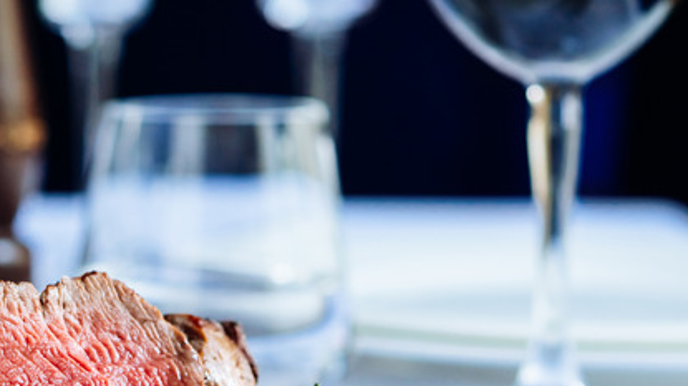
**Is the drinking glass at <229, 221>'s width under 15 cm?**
yes

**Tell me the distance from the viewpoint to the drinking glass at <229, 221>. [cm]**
roughly 74.8 cm

